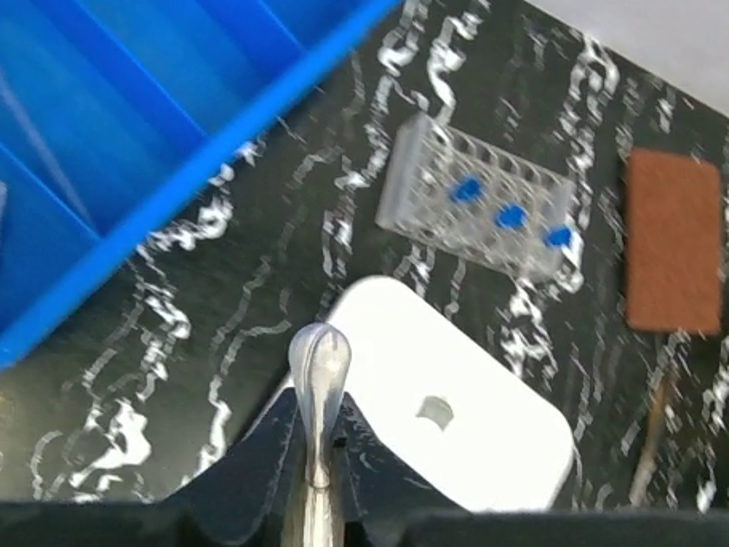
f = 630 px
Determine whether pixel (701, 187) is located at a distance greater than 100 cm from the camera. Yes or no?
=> no
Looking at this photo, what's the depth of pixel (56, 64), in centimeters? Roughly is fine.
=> 37 cm
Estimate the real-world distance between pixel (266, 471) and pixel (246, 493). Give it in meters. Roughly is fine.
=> 0.01 m
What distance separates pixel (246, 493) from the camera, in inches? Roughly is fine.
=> 3 in
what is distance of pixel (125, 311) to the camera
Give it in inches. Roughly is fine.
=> 15 in
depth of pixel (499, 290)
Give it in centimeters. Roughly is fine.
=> 49 cm
